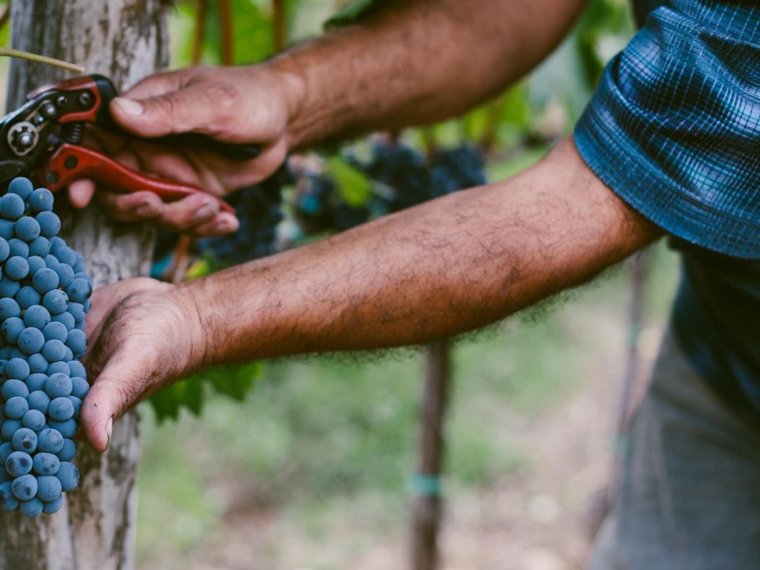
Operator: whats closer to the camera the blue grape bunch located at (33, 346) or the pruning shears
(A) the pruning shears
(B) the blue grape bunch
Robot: (B) the blue grape bunch
